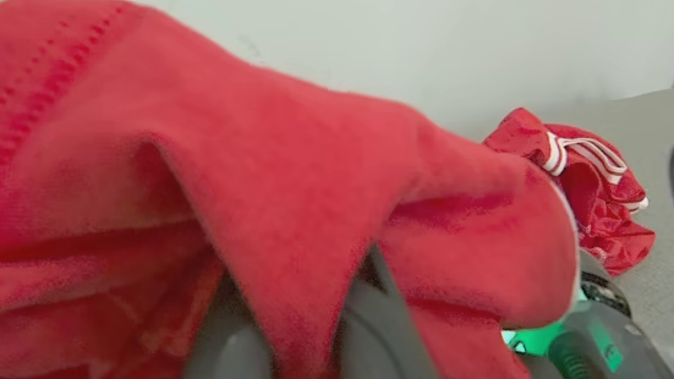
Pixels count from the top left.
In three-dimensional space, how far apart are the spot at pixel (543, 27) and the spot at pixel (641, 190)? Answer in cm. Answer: Roughly 54.6cm
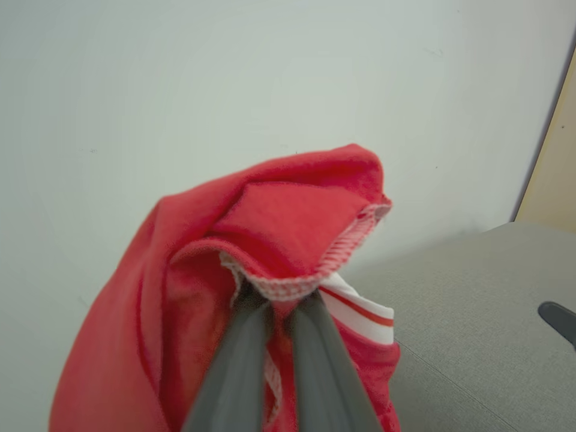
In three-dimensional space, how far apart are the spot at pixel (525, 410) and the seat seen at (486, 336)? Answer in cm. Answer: Roughly 12.3cm
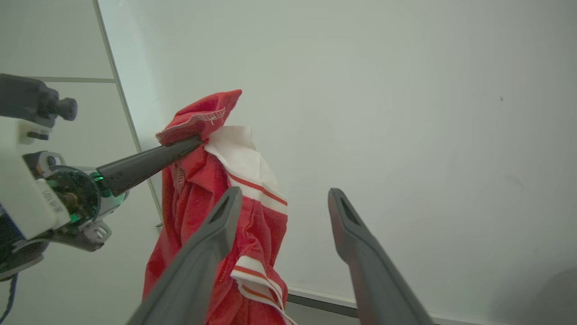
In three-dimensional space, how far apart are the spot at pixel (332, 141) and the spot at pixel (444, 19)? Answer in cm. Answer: Roughly 31.6cm
